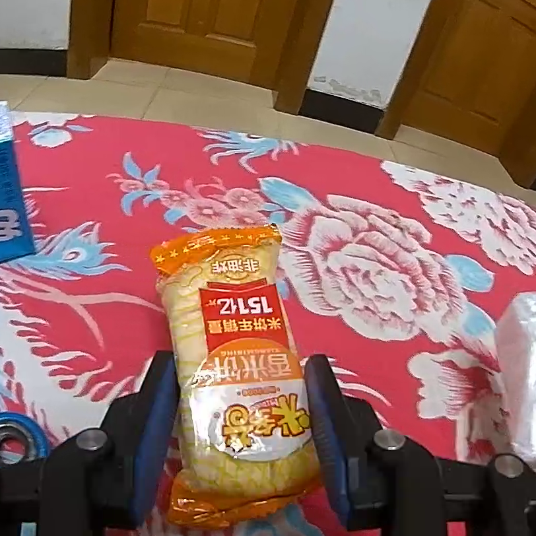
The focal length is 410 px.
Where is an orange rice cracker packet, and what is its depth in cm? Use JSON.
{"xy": [249, 458], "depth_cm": 9.8}
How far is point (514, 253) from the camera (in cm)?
26.6
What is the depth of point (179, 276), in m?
0.13
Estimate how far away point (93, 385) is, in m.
0.14
